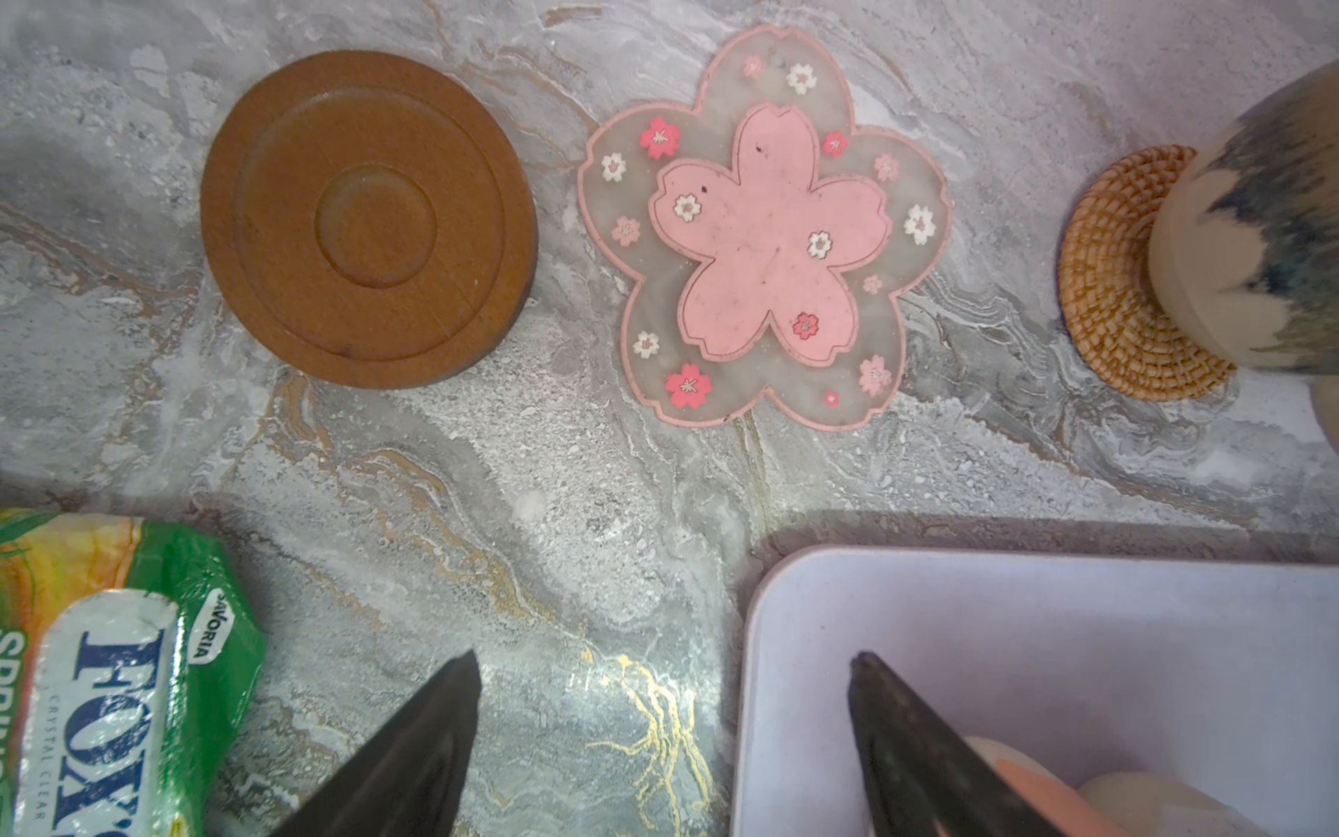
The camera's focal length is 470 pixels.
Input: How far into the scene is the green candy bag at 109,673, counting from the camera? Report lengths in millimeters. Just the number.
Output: 148
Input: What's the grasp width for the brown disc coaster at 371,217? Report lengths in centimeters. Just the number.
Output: 10.9
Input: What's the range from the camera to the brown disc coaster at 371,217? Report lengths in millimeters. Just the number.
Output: 168
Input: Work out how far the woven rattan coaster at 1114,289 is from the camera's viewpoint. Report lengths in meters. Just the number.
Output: 0.210
